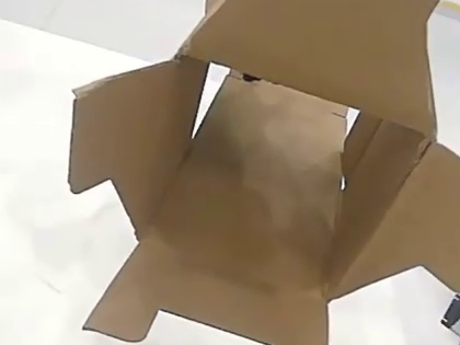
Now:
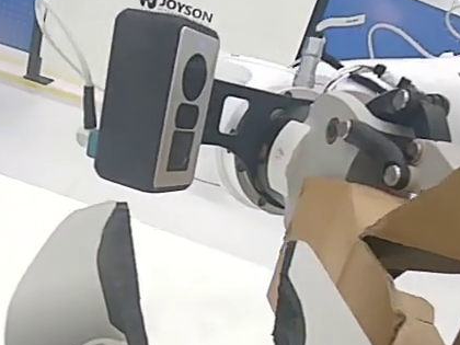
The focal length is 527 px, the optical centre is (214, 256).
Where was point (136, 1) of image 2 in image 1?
out of view
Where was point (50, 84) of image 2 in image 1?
out of view
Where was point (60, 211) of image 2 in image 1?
[38, 49]
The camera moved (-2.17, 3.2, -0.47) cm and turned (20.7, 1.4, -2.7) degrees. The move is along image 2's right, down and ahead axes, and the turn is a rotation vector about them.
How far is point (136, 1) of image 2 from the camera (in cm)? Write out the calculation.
Match in image 1: out of view, so can't triangulate
Estimated depth ≈ 281.1 cm
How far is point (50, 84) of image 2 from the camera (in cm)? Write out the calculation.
Match in image 1: out of view, so can't triangulate
Estimated depth ≈ 308.6 cm
